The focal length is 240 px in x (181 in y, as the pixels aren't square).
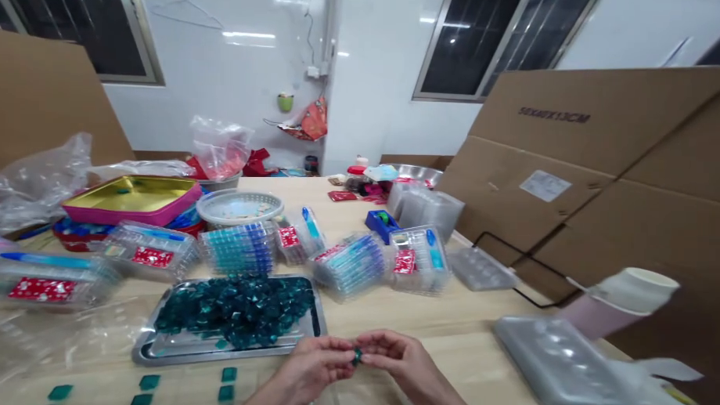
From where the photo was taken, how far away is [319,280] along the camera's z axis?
0.514 metres

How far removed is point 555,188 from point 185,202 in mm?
881

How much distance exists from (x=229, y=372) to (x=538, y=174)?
790 mm

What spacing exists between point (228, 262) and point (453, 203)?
0.597 metres

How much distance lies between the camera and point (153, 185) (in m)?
0.680

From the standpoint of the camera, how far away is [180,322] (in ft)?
1.188

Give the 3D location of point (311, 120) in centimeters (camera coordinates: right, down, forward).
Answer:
(-33.7, -72.1, 166.5)

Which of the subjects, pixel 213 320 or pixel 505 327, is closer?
pixel 213 320

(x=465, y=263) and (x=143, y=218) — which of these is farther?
(x=465, y=263)

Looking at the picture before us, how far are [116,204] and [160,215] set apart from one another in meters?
0.312

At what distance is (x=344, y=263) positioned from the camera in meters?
0.469

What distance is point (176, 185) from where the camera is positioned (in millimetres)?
700

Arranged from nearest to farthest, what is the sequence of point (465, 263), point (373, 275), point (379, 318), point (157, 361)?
point (157, 361)
point (379, 318)
point (373, 275)
point (465, 263)

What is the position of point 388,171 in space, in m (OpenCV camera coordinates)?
(0.100, -0.151, 0.991)

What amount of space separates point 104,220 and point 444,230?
2.888 ft

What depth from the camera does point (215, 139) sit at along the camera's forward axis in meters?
0.806

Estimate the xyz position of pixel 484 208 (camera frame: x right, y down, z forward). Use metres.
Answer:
(0.339, 0.026, 0.768)

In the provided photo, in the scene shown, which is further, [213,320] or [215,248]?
[215,248]

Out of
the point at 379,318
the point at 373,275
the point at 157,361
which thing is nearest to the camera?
the point at 157,361

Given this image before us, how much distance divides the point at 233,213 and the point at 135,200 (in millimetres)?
366

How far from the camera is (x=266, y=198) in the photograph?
28.74 inches

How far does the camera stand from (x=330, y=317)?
44.4 cm

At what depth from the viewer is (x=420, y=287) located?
0.537 m
